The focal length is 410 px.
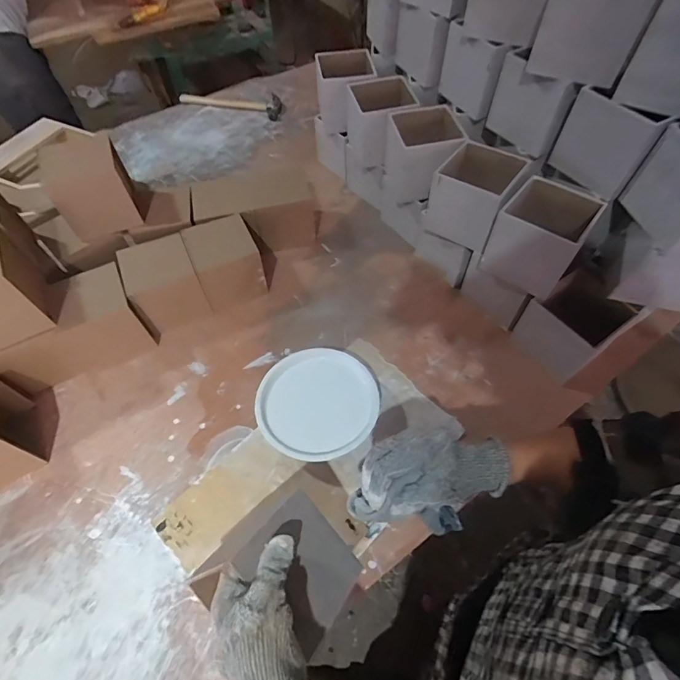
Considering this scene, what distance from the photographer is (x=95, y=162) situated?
64.0cm

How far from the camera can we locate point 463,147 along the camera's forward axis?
63.7cm

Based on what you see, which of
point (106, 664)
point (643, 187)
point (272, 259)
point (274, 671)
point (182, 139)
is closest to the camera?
point (274, 671)

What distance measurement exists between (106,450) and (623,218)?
823 millimetres

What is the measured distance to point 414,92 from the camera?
2.492 ft

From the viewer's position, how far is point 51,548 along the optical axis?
20.95 inches

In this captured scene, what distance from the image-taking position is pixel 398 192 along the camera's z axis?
0.760 m

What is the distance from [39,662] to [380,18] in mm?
1137

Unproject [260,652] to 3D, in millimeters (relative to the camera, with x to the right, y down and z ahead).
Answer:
(-60, 233, 303)

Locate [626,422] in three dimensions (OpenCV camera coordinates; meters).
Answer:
(0.275, 0.079, 0.388)

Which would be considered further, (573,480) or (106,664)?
(106,664)

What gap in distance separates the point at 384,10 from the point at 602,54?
0.410 metres

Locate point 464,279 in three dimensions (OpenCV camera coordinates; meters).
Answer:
(0.224, -0.109, 0.728)

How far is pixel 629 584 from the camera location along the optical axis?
0.218m

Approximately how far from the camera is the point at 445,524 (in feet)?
1.467

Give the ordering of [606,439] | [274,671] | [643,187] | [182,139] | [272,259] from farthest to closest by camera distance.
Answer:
1. [182,139]
2. [272,259]
3. [643,187]
4. [606,439]
5. [274,671]

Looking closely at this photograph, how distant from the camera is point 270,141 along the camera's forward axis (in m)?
1.043

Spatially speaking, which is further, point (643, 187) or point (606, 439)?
point (643, 187)

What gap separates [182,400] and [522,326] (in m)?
0.558

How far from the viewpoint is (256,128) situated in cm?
108.3

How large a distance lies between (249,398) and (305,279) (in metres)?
0.258

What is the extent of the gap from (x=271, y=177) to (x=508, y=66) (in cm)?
49.9
